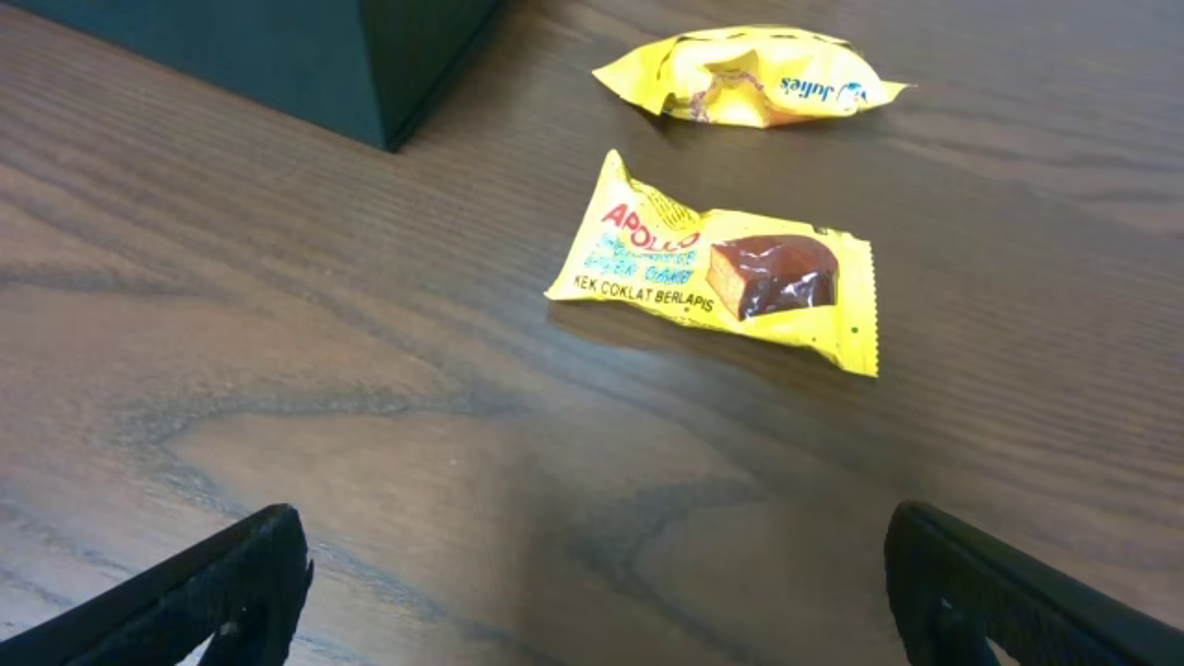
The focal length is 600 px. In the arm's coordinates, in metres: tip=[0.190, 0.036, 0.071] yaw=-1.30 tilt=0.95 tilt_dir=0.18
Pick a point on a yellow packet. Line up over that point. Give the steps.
Yellow packet: pixel (753, 276)
Spot straight below the gripper: (546, 600)
Gap right in the image ≈ 0.061 m
Gap up in the image ≈ 0.095 m
Image right, in the arm's axes = (cos(yaw), sin(yaw)) = (cos(-1.30), sin(-1.30)) = (0.267, -0.964)
Image up, in the arm's axes = (-sin(yaw), cos(yaw)) = (0.964, 0.267)
Move = gap right × image right + gap up × image up = 0.061 × (0.267, -0.964) + 0.095 × (0.964, 0.267) = (0.108, -0.033) m
Goal = tip + move = (0.190, 0.036) + (0.108, -0.033) = (0.298, 0.003) m
Distance to move = √(0.108² + (-0.033)²) = 0.113 m
Lined up before moving (within 0.02 m)? 0.113 ≥ 0.02, so no
